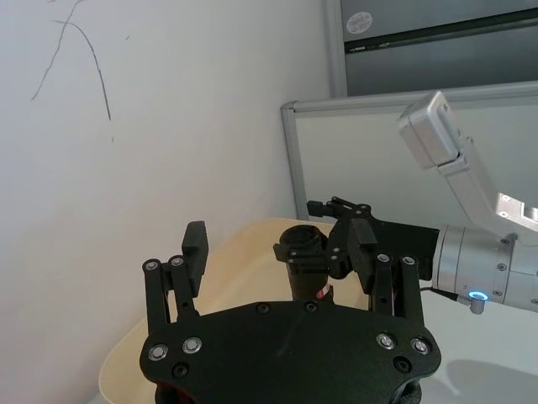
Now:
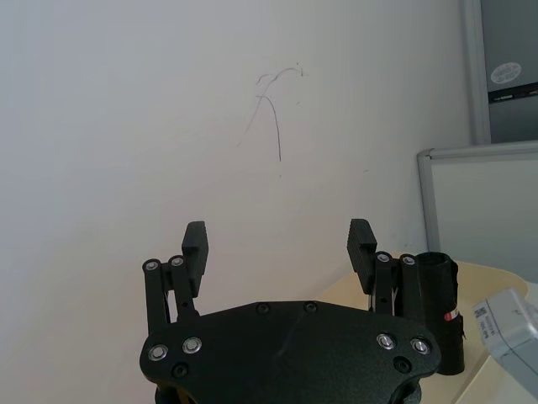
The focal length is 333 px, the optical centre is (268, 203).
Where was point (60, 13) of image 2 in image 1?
out of view
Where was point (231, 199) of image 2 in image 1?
[35, 177]
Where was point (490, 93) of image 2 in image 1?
[346, 43]
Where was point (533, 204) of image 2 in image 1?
[385, 155]
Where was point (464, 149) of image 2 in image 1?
[326, 101]
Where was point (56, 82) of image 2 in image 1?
out of view
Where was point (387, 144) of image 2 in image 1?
[249, 95]
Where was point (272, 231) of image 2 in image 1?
[111, 212]
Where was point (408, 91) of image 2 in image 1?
[269, 33]
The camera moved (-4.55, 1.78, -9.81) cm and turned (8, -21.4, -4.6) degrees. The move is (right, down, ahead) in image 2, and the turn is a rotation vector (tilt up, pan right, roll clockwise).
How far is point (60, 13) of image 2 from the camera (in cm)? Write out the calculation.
In image 1: out of view, so can't triangulate
Depth by eye ~ 34.6 cm
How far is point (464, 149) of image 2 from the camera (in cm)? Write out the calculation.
In image 1: (326, 101)
Lens distortion: small
Corrected for the turn = (326, 101) rotated by (-8, 21.4, 4.6) degrees = (473, 150)
Disparity in x = 473 - 464 = 9 px, too small to triangulate
Depth by eye ~ 72.4 cm
